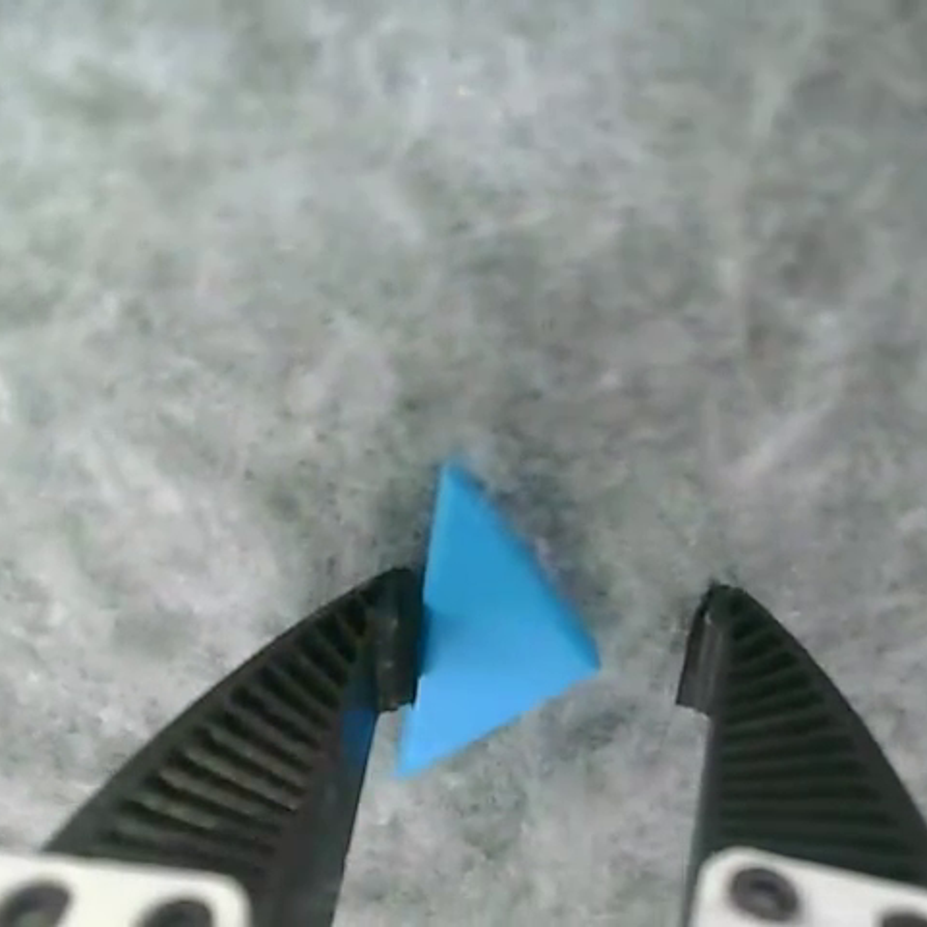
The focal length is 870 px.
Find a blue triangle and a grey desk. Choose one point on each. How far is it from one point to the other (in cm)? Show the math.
Blue triangle: pixel (483, 640), depth ≈ 11.5 cm
Grey desk: pixel (140, 232), depth ≈ 10.1 cm
Difference in the image plane ≈ 6.4 cm
Depth difference = 11.5 − 10.1 = 1.4 cm
Distance = √(difference in the image plane² + depth difference²) = √(6.4² + 1.4²) = 6.6 cm
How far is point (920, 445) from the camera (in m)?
0.108
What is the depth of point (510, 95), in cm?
9.5
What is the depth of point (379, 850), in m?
0.135
